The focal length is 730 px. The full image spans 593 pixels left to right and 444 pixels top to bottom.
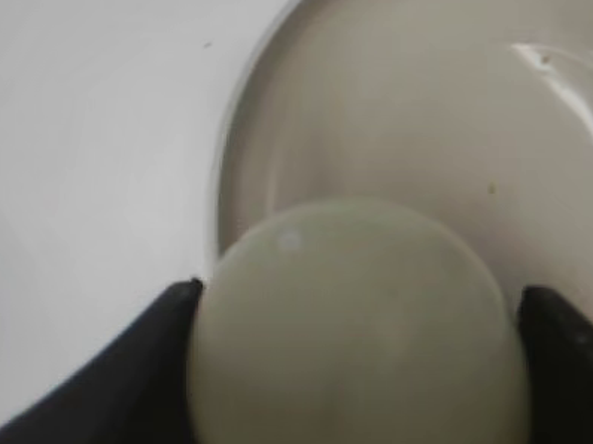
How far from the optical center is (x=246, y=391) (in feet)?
0.32

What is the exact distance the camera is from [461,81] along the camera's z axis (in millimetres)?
248

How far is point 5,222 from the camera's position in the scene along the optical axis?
0.26m

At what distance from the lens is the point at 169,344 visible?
10.1cm

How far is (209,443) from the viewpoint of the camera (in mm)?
101

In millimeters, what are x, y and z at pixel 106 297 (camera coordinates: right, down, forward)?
(-65, 25, 263)

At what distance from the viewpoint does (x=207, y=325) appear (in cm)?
10.3

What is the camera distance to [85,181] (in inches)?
10.40

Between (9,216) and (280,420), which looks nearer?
(280,420)

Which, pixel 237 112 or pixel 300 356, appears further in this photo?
pixel 237 112

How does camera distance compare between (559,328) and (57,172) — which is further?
(57,172)

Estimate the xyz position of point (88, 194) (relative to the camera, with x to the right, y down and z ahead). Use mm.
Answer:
(-73, -10, 264)

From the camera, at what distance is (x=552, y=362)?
0.10 metres

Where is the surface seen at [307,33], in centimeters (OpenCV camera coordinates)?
(0.4, -6.4, 24.5)

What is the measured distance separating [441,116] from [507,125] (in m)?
0.02

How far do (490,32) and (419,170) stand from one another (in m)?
0.06

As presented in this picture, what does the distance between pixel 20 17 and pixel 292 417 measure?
21.9 centimetres

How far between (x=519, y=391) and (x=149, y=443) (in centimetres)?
5.0

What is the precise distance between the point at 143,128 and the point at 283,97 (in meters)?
0.06

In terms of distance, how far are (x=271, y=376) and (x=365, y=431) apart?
0.044 ft

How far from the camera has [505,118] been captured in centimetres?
24.8
